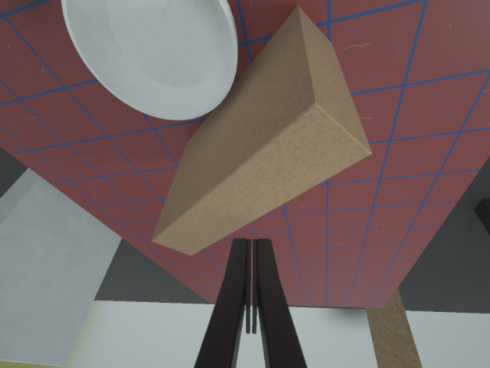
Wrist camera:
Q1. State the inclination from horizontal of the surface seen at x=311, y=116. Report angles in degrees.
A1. 0

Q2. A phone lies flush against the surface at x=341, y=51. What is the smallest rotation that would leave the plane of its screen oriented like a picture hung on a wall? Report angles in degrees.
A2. 90

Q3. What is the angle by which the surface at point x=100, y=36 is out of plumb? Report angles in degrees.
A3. 31

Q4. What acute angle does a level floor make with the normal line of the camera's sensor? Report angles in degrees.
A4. 39

